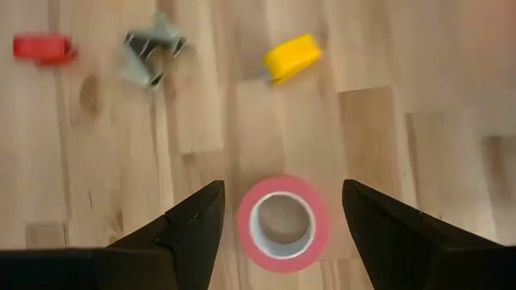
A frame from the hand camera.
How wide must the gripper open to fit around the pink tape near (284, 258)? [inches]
2.3 inches
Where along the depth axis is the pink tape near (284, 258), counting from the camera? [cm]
16.7 centimeters
